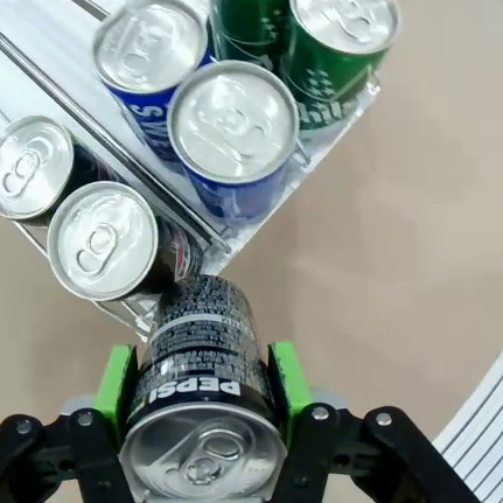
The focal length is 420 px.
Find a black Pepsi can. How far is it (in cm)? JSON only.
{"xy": [200, 398], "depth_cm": 10.2}
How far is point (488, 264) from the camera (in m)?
0.282
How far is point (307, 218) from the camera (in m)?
0.297
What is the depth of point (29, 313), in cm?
30.6
